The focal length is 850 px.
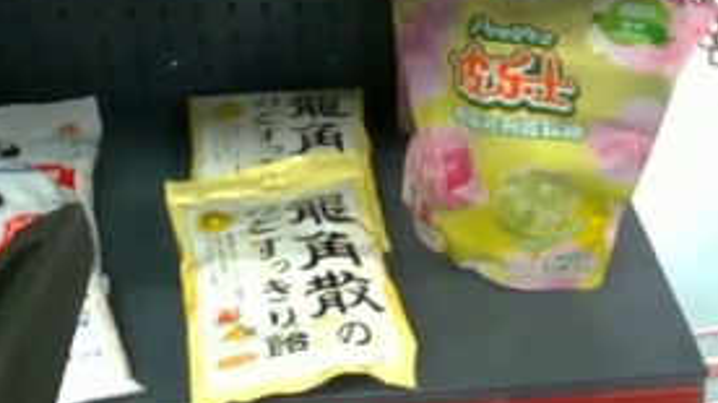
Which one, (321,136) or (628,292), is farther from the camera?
(321,136)

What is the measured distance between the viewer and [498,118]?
0.47 m

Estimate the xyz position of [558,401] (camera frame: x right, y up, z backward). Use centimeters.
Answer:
(10.8, -11.0, -46.3)

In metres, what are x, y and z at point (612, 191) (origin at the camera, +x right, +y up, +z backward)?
(0.138, 0.005, -0.471)

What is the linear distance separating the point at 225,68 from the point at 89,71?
96 millimetres

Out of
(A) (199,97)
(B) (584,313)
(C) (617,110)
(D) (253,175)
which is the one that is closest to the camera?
(C) (617,110)

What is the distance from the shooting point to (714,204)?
3.886 feet

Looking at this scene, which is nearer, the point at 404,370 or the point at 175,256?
the point at 404,370

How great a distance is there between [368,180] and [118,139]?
0.19m

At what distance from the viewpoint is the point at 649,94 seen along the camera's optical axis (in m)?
0.42

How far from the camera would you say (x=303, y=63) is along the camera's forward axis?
63.2 cm

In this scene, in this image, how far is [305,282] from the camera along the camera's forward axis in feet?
1.59

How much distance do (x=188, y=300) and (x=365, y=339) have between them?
0.351 feet

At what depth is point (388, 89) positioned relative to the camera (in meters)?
0.65

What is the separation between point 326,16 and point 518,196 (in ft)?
0.69

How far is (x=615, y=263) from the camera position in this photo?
1.754ft

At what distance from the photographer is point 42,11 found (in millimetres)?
593

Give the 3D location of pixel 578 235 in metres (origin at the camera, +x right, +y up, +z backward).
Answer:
(0.125, -0.020, -0.491)

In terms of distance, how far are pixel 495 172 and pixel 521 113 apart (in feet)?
0.12

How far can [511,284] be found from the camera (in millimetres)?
517

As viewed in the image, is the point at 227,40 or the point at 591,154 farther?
the point at 227,40

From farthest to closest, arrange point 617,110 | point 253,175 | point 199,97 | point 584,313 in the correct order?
point 199,97 → point 253,175 → point 584,313 → point 617,110

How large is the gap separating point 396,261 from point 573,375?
0.423 ft
